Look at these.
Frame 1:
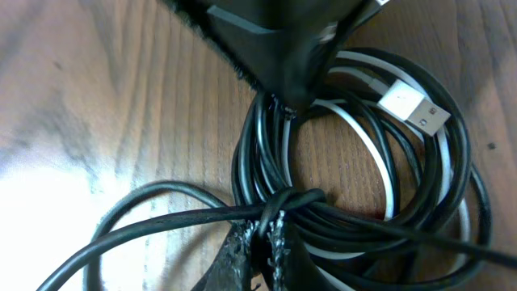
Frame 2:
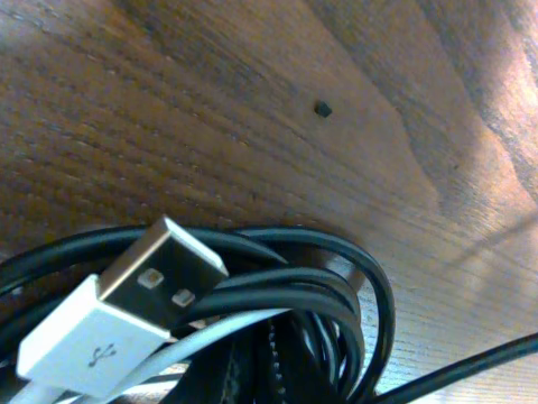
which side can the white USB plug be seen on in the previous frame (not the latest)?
right

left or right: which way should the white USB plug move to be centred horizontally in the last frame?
right

